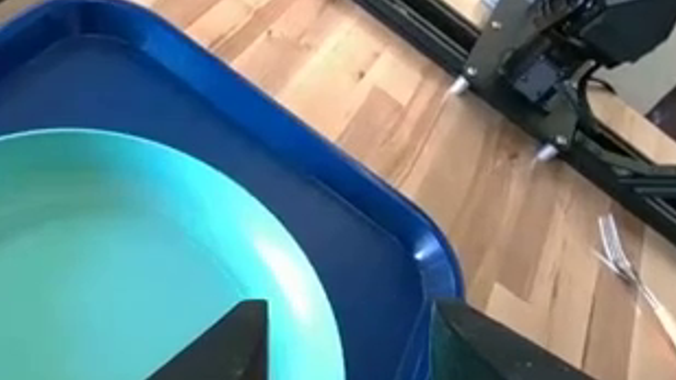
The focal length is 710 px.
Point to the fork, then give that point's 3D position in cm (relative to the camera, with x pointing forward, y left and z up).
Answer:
(663,304), at (66.3, -29.7, -10.6)

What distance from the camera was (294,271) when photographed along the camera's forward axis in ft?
1.40

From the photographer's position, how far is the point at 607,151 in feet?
2.39

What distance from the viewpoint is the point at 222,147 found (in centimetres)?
50.3

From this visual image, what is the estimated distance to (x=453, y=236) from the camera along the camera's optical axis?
1.881ft

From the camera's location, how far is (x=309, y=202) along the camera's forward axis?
0.52 m

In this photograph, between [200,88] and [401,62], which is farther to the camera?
[401,62]

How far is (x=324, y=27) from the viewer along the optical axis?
2.150 ft

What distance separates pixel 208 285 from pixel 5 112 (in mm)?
166

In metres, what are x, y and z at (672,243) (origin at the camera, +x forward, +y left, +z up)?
(0.731, -0.335, -0.054)

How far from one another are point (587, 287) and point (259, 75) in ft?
1.09

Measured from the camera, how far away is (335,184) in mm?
532

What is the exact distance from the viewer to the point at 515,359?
0.277 feet

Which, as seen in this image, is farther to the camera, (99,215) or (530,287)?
(530,287)

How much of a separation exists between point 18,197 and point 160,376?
0.34 m

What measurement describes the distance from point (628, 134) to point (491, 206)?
284mm

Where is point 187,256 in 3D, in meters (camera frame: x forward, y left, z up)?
(0.423, 0.092, -0.040)

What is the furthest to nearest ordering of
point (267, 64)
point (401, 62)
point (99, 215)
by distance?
point (401, 62) > point (267, 64) > point (99, 215)

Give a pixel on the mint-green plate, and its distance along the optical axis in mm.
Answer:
[27,293], 360 mm
